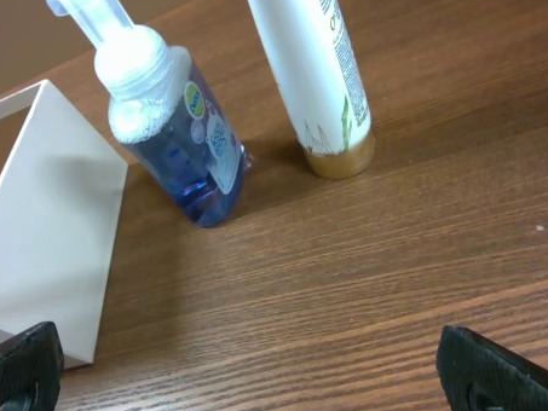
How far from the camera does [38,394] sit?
0.271ft

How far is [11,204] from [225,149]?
0.433 feet

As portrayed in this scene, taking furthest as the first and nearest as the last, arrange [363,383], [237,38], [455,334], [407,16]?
[237,38]
[407,16]
[363,383]
[455,334]

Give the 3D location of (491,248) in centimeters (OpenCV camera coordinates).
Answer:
(11.5, 2.3, 21.1)

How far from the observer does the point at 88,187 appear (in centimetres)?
29.1

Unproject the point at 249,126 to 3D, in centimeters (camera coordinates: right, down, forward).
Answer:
(-2.1, -6.8, 33.7)

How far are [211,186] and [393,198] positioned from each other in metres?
0.118

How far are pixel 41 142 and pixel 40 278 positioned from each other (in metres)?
0.093

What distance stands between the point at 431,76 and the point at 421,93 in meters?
0.019

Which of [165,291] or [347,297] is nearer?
[347,297]

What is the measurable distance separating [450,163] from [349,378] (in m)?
0.144

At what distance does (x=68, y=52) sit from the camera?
22.39 inches

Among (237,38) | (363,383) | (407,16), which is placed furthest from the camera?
(237,38)

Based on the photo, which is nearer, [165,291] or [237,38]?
[165,291]

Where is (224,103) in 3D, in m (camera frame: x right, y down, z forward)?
(-0.047, -0.097, 0.370)

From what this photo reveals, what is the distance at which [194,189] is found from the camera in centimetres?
25.6

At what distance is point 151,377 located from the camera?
23.3 cm

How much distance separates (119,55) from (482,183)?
0.215m

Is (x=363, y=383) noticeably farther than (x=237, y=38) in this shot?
No

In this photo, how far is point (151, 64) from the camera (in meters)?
0.201

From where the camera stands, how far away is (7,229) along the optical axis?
212 millimetres

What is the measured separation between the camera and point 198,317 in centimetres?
24.6

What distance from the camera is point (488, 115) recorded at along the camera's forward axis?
260mm
